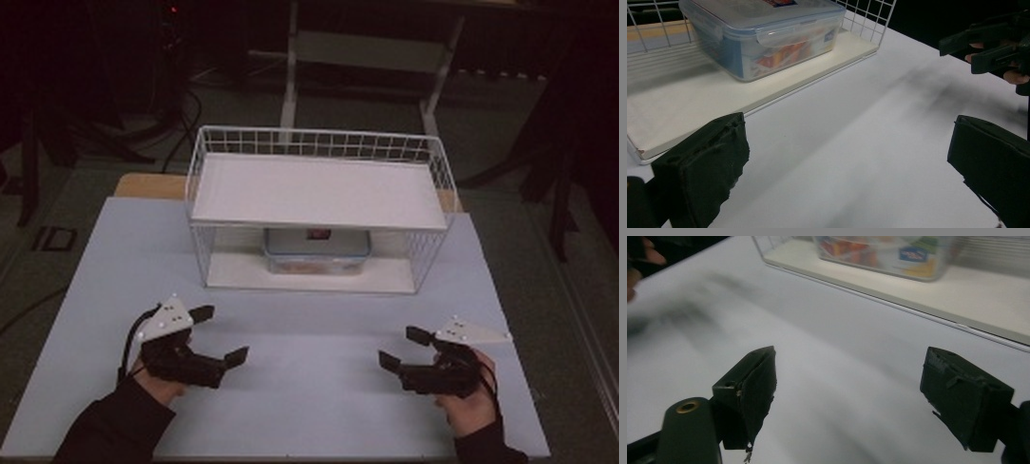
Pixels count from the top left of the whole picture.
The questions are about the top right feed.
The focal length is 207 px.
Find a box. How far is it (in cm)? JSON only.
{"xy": [765, 33], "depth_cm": 21.8}
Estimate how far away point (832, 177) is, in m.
0.194
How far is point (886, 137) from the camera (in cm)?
24.7
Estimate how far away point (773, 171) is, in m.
0.187
